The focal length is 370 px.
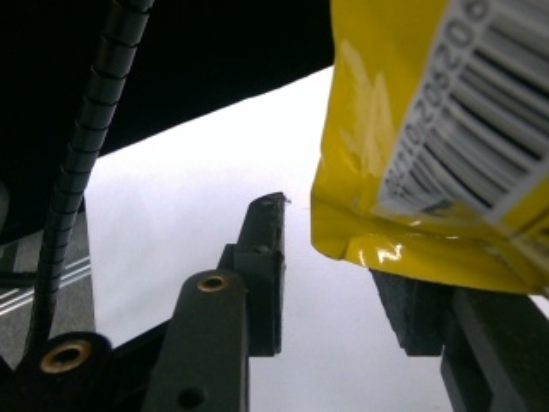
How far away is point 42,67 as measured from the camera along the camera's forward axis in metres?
0.774

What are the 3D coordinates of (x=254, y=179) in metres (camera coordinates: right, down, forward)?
(-0.015, -0.022, 0.305)

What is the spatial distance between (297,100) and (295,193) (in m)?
0.130

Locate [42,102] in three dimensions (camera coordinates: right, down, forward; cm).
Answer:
(-49.8, -22.3, 83.2)

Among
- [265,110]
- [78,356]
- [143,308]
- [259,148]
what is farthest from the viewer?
[265,110]

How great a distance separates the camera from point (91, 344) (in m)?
0.061

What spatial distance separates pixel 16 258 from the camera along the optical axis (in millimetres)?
1340

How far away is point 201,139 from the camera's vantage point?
0.363m

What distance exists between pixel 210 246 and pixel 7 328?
1.225 meters

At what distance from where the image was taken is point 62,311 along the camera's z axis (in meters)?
1.161

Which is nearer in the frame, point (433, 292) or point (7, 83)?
point (433, 292)

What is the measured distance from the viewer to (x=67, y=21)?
0.720 metres

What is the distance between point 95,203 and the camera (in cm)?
33.2

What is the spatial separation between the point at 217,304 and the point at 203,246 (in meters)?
0.206

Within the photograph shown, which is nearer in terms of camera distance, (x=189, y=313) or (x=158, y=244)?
(x=189, y=313)

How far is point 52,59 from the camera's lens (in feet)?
2.508

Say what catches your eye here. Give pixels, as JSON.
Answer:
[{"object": "pouch", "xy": [486, 129]}]

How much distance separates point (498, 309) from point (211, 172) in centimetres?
28.4
